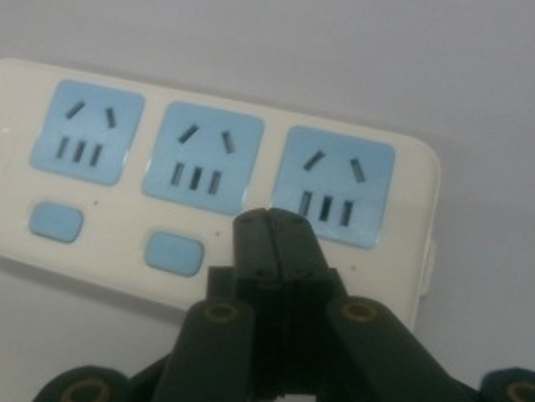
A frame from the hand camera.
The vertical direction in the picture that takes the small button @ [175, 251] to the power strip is up.
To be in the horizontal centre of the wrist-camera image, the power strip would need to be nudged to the right.
